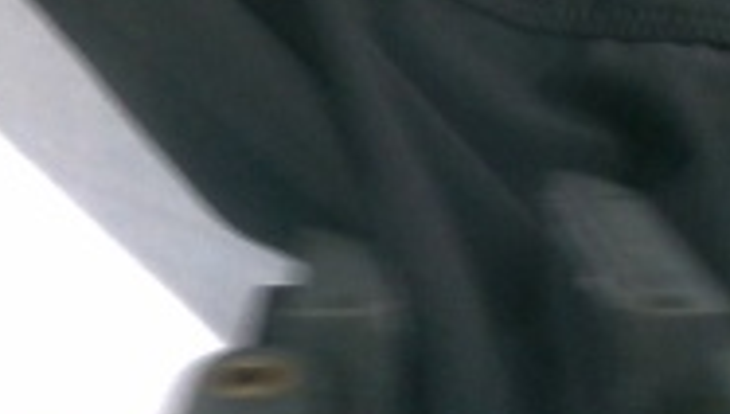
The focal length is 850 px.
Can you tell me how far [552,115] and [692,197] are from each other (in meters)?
0.022

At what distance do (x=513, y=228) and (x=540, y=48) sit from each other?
36mm

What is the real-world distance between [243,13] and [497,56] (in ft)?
0.125

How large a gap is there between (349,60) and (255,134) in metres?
0.017

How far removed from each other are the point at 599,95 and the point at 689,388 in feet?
0.186

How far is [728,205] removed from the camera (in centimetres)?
11.0

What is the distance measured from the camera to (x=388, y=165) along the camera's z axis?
4.04 inches

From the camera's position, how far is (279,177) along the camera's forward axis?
0.358 ft

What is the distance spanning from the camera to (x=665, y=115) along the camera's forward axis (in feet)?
0.380

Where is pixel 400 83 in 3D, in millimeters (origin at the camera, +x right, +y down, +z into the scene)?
(5, -18, 121)

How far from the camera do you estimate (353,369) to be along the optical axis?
3.03 inches

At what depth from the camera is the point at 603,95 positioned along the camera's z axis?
120 mm

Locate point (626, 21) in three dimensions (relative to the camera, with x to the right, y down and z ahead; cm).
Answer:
(4.0, -2.8, 12.6)

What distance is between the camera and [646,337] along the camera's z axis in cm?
7.4

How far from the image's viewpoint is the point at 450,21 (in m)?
0.130

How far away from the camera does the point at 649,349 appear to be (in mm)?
74

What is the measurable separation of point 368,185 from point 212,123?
0.081 feet

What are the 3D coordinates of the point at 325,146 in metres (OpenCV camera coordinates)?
(-0.005, -0.008, 0.109)
